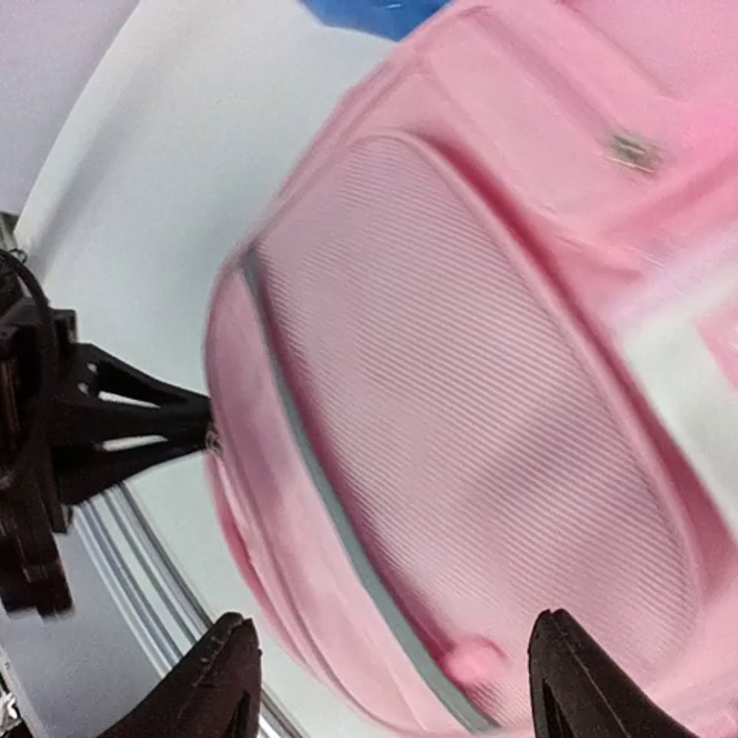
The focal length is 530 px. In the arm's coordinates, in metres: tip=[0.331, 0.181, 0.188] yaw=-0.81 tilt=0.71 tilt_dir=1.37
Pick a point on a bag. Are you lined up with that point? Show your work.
Bag: pixel (555, 329)
Going straight down, the gripper lands at: (501, 558)
Error right in the picture ≈ 0.017 m
Error up in the picture ≈ 0.069 m
Picture right, in the arm's axes = (cos(yaw), sin(yaw)) = (cos(-0.81), sin(-0.81)) = (0.689, -0.724)
Picture up, in the arm's axes = (-sin(yaw), cos(yaw)) = (0.724, 0.689)
Move = error right × picture right + error up × picture up = 0.017 × (0.689, -0.724) + 0.069 × (0.724, 0.689) = (0.062, 0.035) m
Goal = tip + move = (0.331, 0.181) + (0.062, 0.035) = (0.393, 0.216) m
Length of the move = √(0.062² + 0.035²) = 0.071 m
Lined up (within 0.02 m)? 0.071 ≥ 0.02, so no
